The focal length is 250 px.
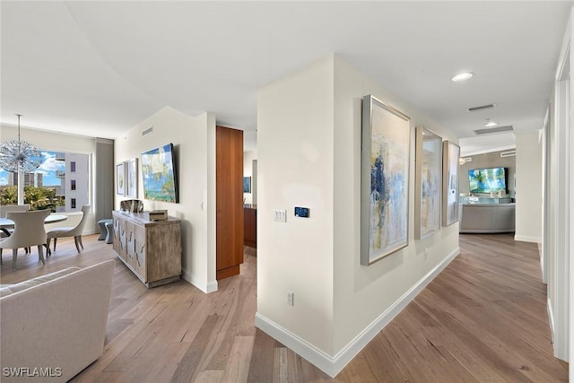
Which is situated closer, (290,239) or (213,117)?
(290,239)

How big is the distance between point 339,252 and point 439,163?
2.68 m

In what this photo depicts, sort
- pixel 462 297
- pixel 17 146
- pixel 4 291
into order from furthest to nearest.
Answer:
pixel 17 146 → pixel 462 297 → pixel 4 291

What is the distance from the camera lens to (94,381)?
1.79m

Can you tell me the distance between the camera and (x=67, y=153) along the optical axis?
6.61 m

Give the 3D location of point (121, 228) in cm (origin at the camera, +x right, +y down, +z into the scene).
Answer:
(-279, 62, 428)

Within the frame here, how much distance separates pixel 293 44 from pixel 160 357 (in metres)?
2.55

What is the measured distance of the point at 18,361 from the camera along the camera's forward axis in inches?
57.3

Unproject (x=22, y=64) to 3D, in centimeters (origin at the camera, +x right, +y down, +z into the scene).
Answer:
(-283, -136, 272)

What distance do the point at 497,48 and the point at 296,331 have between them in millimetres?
2592

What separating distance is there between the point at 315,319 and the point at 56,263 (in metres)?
4.87

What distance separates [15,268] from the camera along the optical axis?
4039mm

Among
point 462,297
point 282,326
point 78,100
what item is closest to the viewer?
point 282,326

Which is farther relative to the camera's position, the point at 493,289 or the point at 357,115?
the point at 493,289

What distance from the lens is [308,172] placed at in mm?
1997

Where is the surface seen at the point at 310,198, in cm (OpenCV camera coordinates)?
(18, 6, 197)

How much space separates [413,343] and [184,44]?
2.95m

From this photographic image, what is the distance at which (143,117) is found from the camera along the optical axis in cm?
488

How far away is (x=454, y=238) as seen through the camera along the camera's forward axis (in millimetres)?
4652

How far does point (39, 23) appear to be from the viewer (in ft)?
6.77

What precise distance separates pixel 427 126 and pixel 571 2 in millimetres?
2120

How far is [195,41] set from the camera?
1.64 m

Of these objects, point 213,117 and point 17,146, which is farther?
point 17,146
